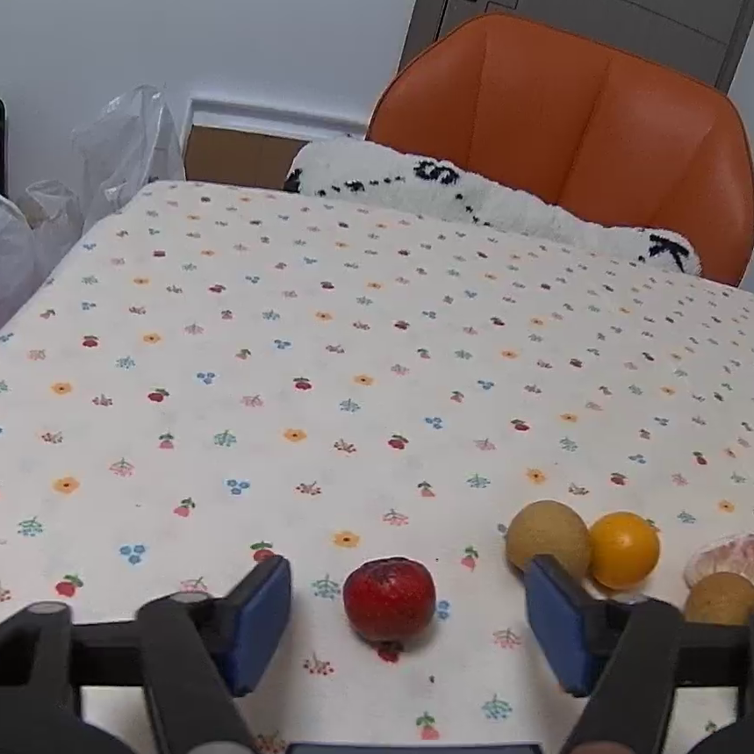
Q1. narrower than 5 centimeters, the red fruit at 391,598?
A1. yep

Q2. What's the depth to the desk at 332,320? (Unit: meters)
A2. About 0.294 meters from the camera.

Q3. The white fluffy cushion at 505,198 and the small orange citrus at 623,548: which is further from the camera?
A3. the white fluffy cushion

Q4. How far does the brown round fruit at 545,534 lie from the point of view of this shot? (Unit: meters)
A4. I'd say 0.189 meters.

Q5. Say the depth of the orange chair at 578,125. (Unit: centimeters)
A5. Depth: 74.2 centimeters.

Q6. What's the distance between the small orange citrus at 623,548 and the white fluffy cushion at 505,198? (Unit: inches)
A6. ~22.5 inches

